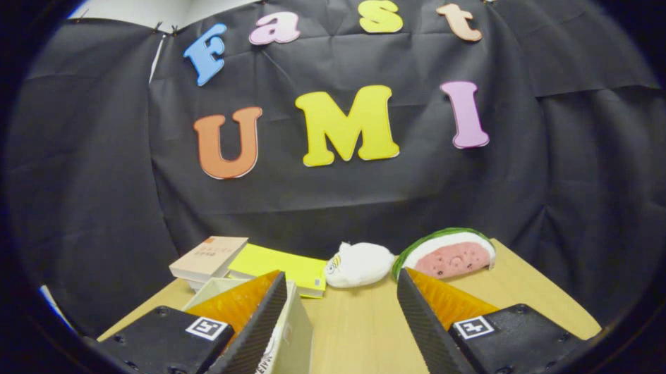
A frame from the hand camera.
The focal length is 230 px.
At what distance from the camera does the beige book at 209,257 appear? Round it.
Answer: 0.54 meters from the camera.
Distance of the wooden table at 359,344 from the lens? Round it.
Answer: The camera is 0.34 meters from the wooden table at 359,344.
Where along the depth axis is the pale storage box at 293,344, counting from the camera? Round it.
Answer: Its depth is about 0.26 meters.
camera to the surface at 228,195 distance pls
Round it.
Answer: The surface at 228,195 sits about 0.82 meters away.
